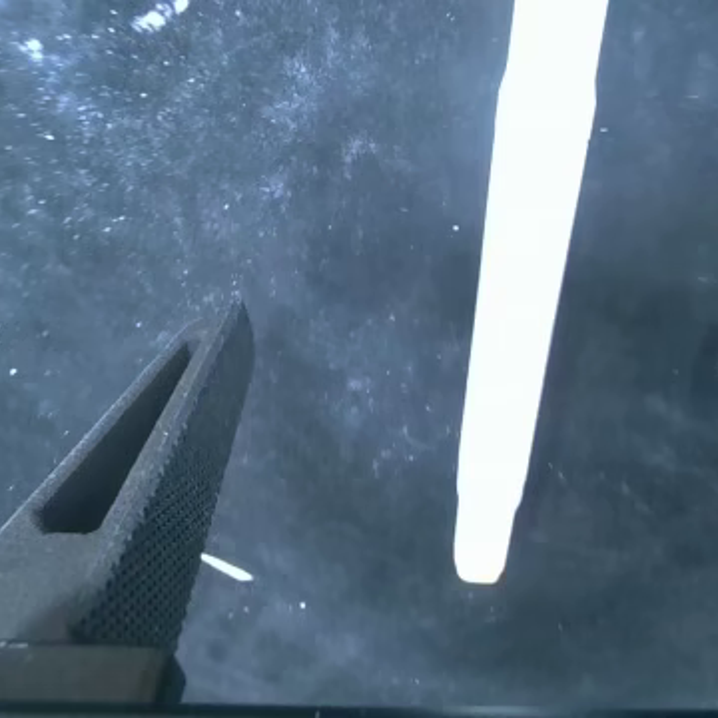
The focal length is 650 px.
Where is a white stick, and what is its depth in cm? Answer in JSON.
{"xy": [555, 32], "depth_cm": 10.7}
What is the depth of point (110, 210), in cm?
13.4
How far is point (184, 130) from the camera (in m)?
0.124
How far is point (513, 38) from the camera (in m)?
0.111
